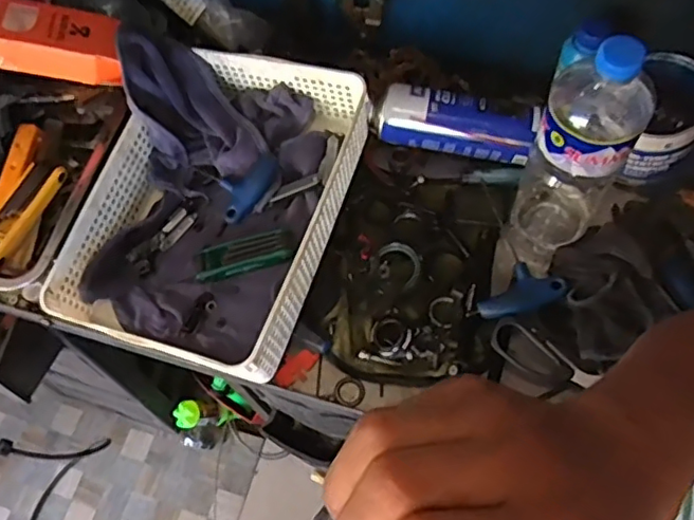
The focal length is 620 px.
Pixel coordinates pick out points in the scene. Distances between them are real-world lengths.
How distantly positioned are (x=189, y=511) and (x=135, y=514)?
12.9 cm

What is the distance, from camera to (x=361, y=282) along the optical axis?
0.658 meters

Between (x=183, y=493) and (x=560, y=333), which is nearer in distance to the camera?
(x=560, y=333)

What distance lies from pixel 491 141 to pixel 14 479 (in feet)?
4.553

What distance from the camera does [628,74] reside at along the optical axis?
442 mm

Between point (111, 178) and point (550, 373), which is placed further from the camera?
point (111, 178)

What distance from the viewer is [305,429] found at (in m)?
0.852

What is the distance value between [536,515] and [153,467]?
4.614 feet

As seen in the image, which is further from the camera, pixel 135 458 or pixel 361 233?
pixel 135 458

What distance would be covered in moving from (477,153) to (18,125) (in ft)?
1.671

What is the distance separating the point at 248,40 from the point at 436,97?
10.56 inches

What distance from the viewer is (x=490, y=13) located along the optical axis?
65.0cm

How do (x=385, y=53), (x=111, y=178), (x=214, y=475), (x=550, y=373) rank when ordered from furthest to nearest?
(x=214, y=475) → (x=385, y=53) → (x=111, y=178) → (x=550, y=373)

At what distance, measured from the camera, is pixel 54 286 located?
24.17 inches

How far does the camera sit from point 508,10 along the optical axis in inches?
25.17

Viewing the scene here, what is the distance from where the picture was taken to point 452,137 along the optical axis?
0.674m

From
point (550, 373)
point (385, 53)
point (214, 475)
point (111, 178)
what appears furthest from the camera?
point (214, 475)

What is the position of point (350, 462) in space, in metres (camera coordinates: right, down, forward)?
(0.001, 0.064, 0.196)

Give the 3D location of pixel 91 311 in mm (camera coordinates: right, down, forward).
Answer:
(-279, 56, 660)

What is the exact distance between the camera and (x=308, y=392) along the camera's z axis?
62.9 cm

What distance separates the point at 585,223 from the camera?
25.78 inches

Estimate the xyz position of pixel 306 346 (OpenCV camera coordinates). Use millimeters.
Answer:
(-42, 88, 631)

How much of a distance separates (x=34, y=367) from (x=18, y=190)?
36.1 cm
